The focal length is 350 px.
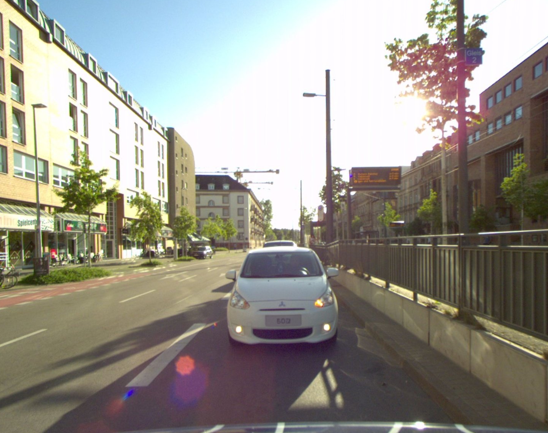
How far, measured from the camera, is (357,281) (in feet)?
28.4

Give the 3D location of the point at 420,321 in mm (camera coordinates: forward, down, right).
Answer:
(4562, 1438, 2000)

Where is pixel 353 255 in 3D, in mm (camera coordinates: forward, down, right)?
(9809, 1148, 2285)

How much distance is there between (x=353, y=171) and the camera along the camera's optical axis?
37.1 feet

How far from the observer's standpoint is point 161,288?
45.4 feet

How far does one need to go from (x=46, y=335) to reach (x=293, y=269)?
5104mm

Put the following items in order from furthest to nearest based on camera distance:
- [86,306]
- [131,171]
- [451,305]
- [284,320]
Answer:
[131,171] → [86,306] → [284,320] → [451,305]

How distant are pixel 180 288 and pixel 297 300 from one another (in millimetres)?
9738

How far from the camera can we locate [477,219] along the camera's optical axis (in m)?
41.1

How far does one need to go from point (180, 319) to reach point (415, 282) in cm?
524

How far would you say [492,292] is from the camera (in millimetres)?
3175

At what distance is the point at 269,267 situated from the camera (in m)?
7.11

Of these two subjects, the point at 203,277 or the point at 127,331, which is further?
the point at 203,277

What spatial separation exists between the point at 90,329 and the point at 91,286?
969 centimetres

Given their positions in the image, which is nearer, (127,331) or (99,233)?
(127,331)

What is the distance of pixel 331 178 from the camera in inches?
671

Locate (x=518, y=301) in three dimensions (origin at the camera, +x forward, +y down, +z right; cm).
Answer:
(285, 73, 208)

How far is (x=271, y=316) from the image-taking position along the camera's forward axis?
14.8ft

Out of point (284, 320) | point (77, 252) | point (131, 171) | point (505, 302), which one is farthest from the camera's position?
point (131, 171)

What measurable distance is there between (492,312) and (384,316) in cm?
318

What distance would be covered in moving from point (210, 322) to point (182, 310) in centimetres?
194

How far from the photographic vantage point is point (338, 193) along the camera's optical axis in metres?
20.1

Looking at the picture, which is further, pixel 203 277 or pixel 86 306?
pixel 203 277
